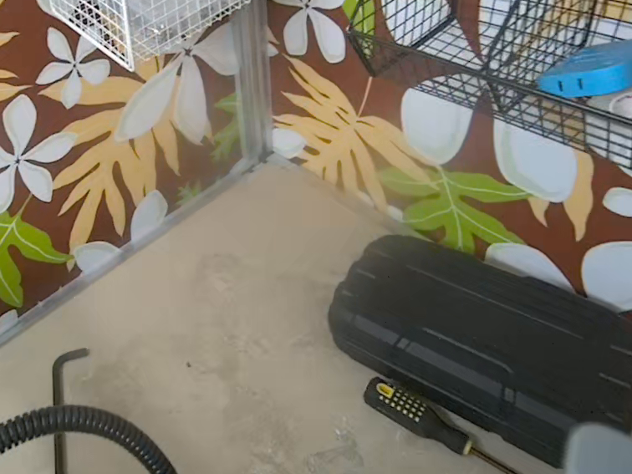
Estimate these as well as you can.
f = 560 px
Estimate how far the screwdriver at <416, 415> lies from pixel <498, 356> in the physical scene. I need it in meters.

approx. 0.087 m

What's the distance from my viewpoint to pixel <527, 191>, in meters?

approx. 0.677 m

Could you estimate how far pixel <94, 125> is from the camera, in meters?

approx. 0.666 m

